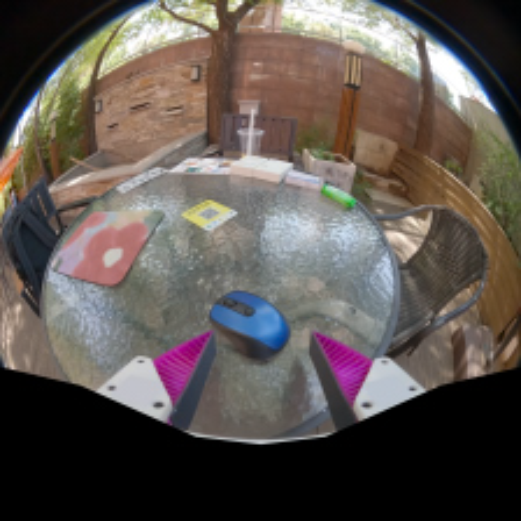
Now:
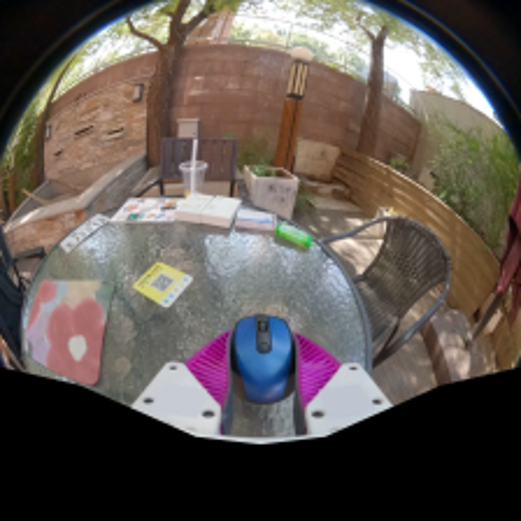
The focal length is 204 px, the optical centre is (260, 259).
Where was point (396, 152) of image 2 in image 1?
[451, 155]
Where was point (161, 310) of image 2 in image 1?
[203, 232]
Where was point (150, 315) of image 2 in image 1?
[191, 234]
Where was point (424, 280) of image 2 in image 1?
[463, 275]
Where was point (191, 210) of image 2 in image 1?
[245, 166]
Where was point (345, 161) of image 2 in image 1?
[402, 157]
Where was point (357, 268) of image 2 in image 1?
[403, 260]
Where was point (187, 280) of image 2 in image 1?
[232, 213]
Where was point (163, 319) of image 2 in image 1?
[203, 239]
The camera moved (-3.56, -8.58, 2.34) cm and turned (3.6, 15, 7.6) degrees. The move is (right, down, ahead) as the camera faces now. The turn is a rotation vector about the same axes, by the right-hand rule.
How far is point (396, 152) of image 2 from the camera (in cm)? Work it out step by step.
Match in image 1: (451, 155)
Lens distortion: too large to triangulate
Depth by eye ≈ 333.7 cm
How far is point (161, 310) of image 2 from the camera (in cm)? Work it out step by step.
Match in image 1: (203, 232)
Lens distortion: too large to triangulate
Depth by eye ≈ 28.6 cm
